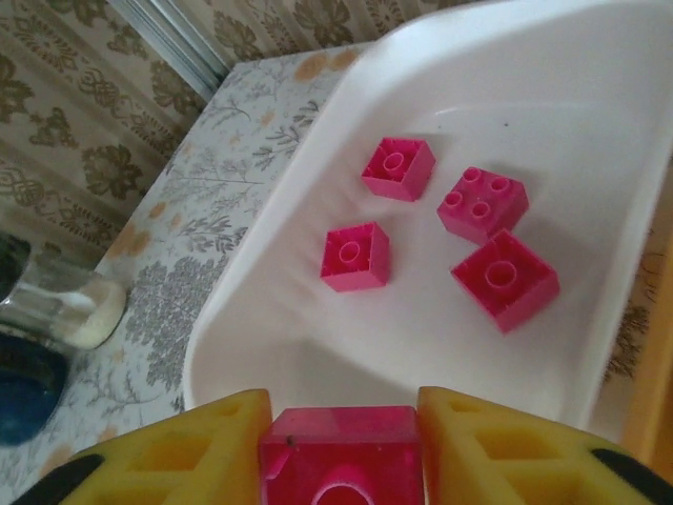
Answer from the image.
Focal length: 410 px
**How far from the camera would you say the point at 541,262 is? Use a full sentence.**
Along the camera's viewing axis, the point at 541,262 is 16.8 cm out.

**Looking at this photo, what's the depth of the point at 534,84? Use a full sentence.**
The point at 534,84 sits 22.5 cm from the camera.

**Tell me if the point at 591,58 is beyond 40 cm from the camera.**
No.

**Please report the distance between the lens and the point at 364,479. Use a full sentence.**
In this image, the depth of the point at 364,479 is roughly 7.7 cm.

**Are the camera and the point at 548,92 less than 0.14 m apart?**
No.

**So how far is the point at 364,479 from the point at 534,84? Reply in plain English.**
Straight-line distance, the point at 364,479 to the point at 534,84: 22.5 cm.

